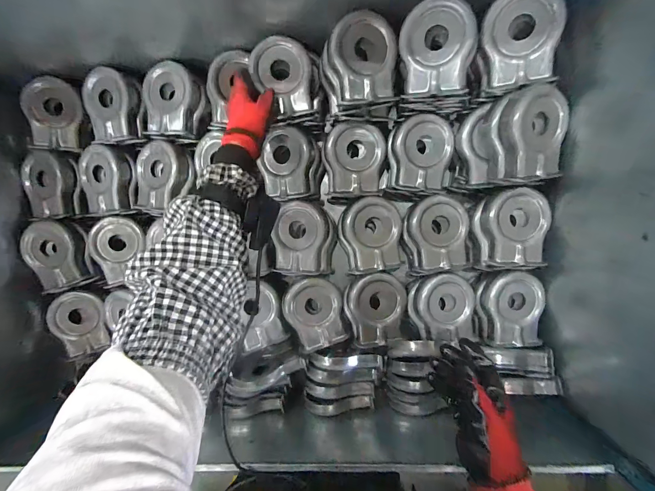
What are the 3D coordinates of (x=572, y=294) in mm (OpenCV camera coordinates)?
(370, 74, 478)

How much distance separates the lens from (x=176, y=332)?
0.837ft

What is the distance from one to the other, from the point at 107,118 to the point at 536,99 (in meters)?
0.67

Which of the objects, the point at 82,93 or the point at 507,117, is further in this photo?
the point at 82,93

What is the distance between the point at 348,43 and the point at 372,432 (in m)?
0.59

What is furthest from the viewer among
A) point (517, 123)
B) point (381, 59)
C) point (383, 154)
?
point (383, 154)

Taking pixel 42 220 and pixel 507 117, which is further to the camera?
pixel 42 220

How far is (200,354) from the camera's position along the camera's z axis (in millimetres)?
259

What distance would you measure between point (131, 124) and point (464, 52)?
21.60 inches

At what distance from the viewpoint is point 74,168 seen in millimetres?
571

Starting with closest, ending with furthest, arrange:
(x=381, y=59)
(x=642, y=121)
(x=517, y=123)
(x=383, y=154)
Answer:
1. (x=642, y=121)
2. (x=517, y=123)
3. (x=381, y=59)
4. (x=383, y=154)

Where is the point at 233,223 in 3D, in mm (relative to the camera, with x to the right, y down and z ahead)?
(-108, -25, 365)

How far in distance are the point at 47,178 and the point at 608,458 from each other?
3.200 ft

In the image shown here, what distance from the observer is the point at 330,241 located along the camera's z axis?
0.56 meters

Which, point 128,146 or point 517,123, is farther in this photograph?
point 128,146

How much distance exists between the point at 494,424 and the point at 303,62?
1.758ft

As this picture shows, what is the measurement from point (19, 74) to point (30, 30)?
7.4 centimetres

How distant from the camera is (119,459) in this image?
0.16m

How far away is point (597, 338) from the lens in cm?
43.8

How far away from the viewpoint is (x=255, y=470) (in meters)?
0.44

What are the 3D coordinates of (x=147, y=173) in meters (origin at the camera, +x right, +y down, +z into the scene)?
(-0.324, -0.130, 0.570)

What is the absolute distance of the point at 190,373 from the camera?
0.24 meters

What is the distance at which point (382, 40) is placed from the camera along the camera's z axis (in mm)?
454
